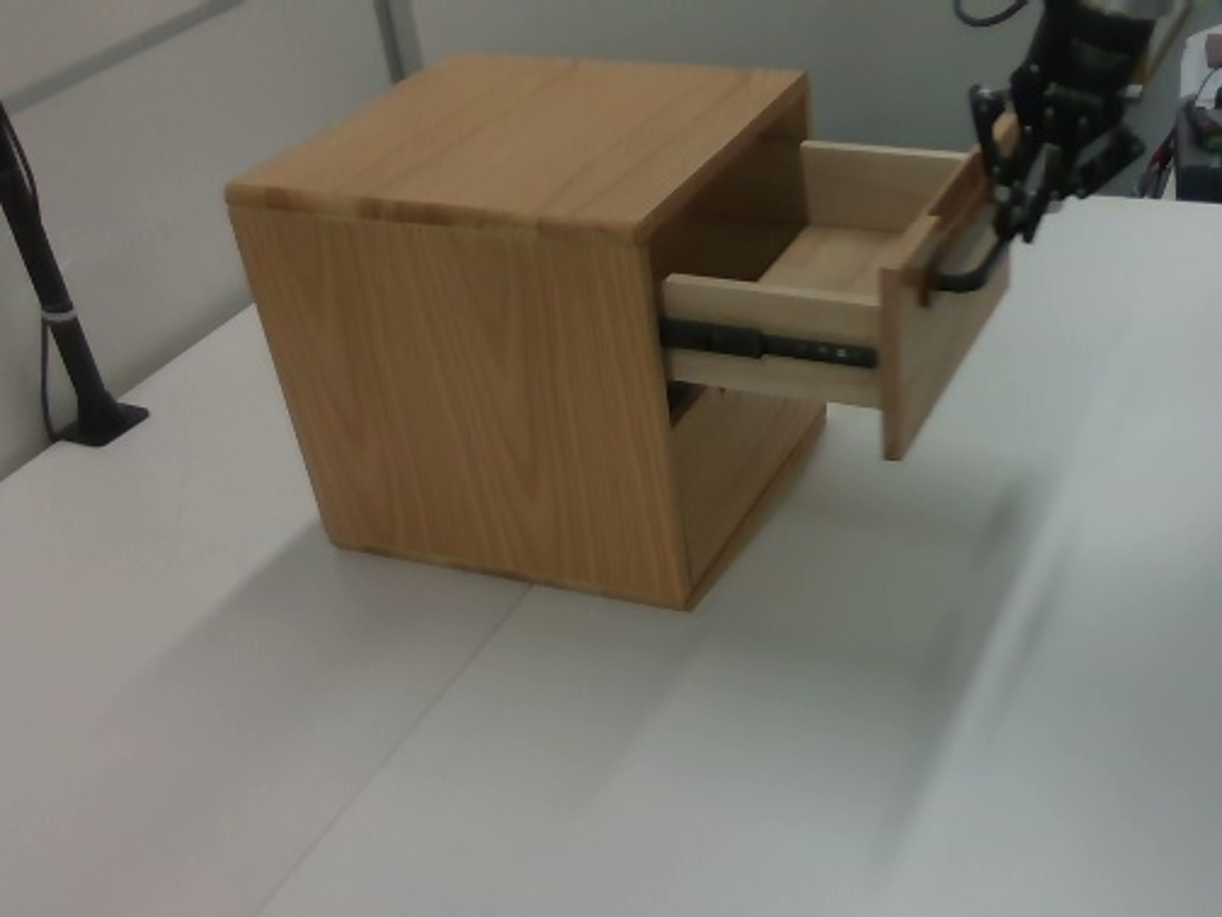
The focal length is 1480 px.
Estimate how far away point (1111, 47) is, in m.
0.99
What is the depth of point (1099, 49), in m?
0.99
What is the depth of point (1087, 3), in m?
0.98
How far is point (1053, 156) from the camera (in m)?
1.08
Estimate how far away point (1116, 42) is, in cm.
98.6
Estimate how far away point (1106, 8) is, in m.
0.96
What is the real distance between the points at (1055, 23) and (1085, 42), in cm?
2.5
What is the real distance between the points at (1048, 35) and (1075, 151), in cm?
8.8
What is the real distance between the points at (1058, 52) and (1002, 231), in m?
0.14
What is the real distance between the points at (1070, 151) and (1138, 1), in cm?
12.0
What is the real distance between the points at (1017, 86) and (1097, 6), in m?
0.09
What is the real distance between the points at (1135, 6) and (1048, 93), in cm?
9.0
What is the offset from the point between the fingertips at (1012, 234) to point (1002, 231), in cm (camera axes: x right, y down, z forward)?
-0.9, 0.1, -1.3
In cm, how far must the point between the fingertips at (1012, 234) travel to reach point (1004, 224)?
1.9
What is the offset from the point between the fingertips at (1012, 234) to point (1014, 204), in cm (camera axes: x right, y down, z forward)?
-0.3, -1.5, -2.7
